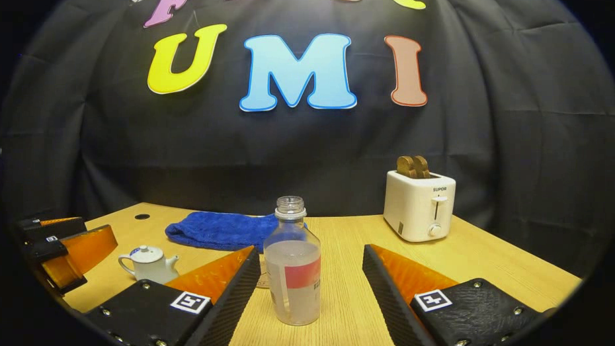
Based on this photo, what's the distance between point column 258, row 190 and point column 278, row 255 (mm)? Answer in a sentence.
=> The estimated distance from point column 278, row 255 to point column 258, row 190 is 469mm.
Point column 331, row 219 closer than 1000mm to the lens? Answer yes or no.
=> Yes
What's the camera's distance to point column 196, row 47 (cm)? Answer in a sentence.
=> In camera coordinates, point column 196, row 47 has a depth of 56.1cm.
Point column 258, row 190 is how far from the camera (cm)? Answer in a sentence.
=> The distance from the camera to point column 258, row 190 is 63.0cm.
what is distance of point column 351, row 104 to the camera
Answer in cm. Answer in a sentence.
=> The camera sees point column 351, row 104 at a depth of 58.0cm.
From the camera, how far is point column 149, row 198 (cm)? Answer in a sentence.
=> Point column 149, row 198 is at a depth of 65.1cm.
